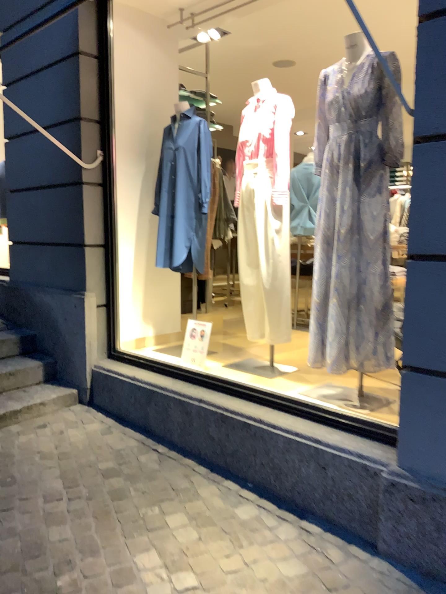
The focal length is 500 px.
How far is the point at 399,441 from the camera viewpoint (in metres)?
1.86

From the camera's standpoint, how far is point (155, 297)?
3.78 metres

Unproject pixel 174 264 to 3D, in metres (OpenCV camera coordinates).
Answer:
(-0.33, -0.18, 3.39)

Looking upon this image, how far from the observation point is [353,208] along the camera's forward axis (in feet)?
7.83

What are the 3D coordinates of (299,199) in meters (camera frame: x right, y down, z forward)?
(0.70, -0.82, 4.44)

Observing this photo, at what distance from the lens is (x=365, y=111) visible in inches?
91.0

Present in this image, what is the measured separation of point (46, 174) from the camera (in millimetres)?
3592

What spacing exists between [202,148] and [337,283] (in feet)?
4.59

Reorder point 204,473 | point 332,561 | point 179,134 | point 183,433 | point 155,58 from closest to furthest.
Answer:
1. point 332,561
2. point 204,473
3. point 183,433
4. point 179,134
5. point 155,58

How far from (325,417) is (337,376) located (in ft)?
1.95

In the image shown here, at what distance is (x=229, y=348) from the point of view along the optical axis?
3.59 m

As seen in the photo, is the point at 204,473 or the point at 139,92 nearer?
the point at 204,473

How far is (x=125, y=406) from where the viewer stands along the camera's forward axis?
309 cm

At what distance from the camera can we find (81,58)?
125 inches

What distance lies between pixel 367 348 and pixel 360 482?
2.20ft

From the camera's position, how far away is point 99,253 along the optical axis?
3.32 metres

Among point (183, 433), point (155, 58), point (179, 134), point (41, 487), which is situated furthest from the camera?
point (155, 58)

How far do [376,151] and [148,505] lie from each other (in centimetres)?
191

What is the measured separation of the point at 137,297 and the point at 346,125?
198 cm

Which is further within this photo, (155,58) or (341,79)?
(155,58)

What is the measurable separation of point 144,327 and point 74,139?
1435mm

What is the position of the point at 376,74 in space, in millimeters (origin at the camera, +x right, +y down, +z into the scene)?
(706, -990, 2266)

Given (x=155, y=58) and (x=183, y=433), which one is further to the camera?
(x=155, y=58)
